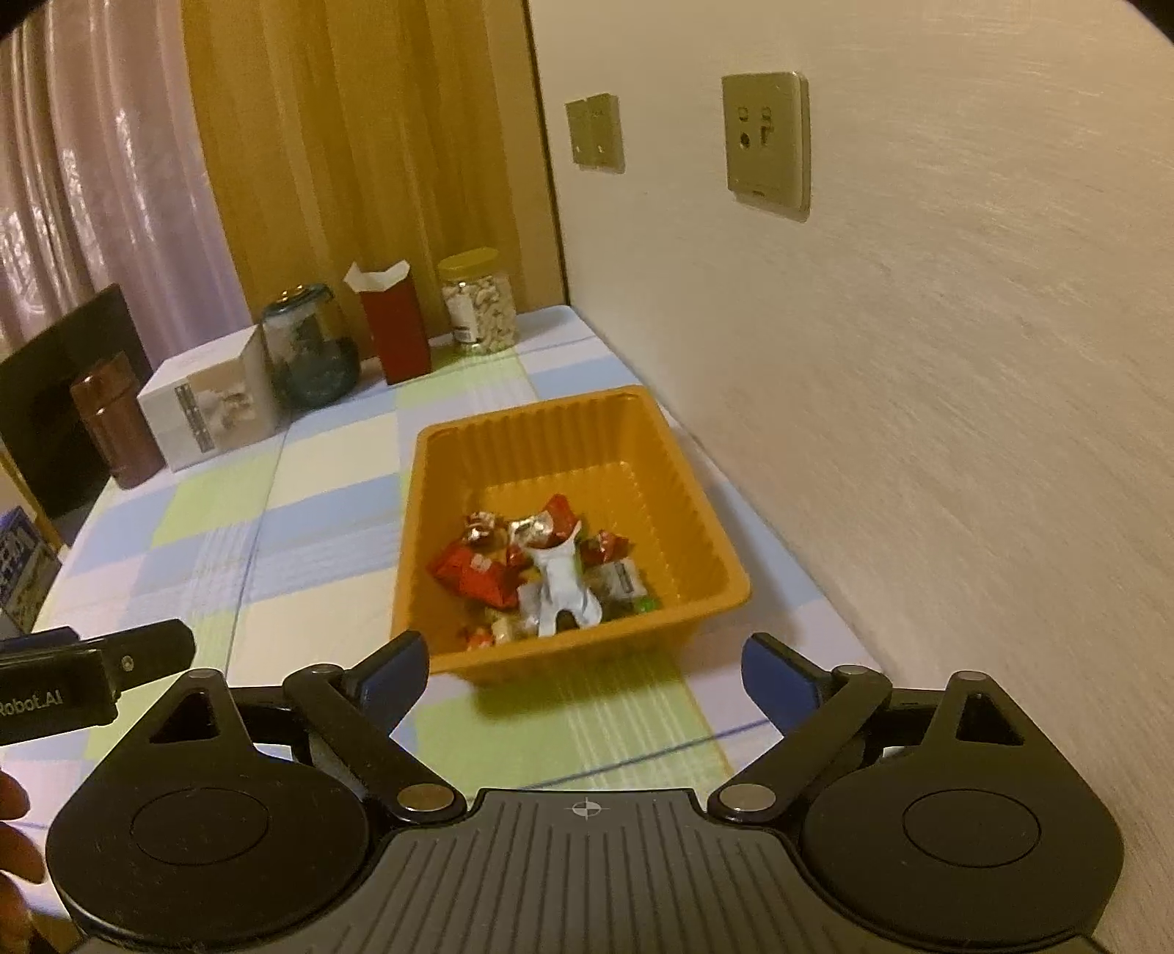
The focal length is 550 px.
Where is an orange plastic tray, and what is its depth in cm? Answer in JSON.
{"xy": [605, 448], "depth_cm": 50.4}
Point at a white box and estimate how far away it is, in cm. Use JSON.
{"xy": [210, 398], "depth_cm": 60.8}
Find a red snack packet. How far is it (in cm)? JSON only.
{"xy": [601, 548], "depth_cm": 40.5}
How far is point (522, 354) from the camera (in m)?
0.733
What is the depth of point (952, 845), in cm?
4.2
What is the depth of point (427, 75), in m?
0.573
